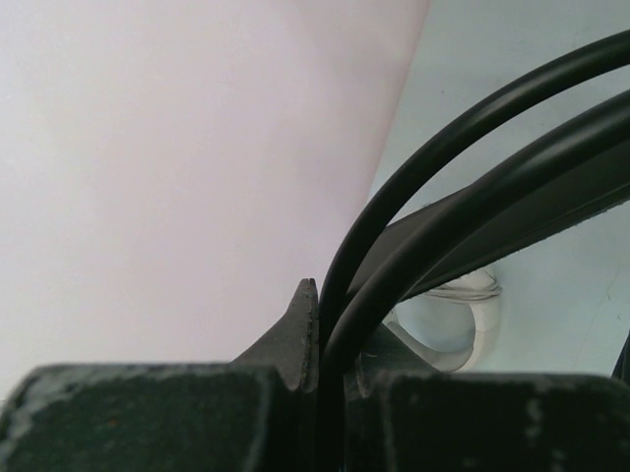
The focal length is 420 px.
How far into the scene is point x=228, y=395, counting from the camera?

Approximately 3.3 cm.

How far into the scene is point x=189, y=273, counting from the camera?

Approximately 64.1 cm.

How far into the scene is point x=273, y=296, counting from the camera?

Approximately 72.8 cm.

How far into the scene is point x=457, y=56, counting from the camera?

Approximately 55.0 cm.

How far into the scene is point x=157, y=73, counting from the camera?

Approximately 50.5 cm.

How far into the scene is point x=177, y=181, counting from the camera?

Approximately 57.2 cm.

